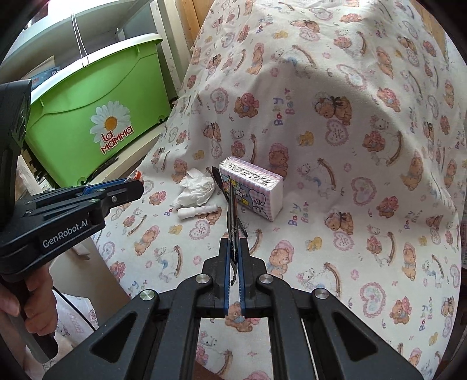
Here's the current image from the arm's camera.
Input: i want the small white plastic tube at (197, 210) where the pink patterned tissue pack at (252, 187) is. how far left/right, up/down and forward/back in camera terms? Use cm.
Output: right by 6.5, up by 2.7, back by 4.7
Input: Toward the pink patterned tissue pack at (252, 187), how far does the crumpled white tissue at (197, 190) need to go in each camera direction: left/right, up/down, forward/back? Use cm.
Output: right by 6.6, up by 0.1, back by 5.5
